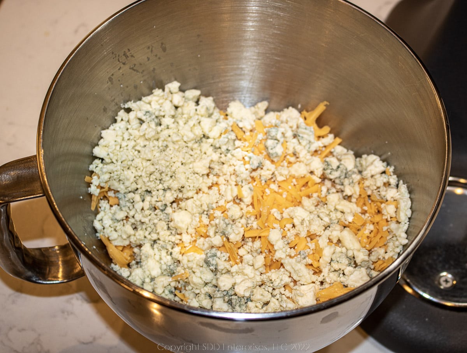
> how far away is the mixed cheese pile at (x=240, y=205) from point (x=336, y=72)
(Unit: cm)
9.9 centimetres
> Which of point (x=200, y=32) and point (x=19, y=69) is at the front, depth-wise?
point (x=200, y=32)
> In this picture, how far from the camera is the mixed cheese pile? (Unit: cm)
39.1 centimetres
> Quick one: depth of point (x=336, y=72)? (Unit: cm)
40.7 centimetres
> How far into the scene is point (x=139, y=136), counting from the camera? (Unit: cm)
39.9 centimetres
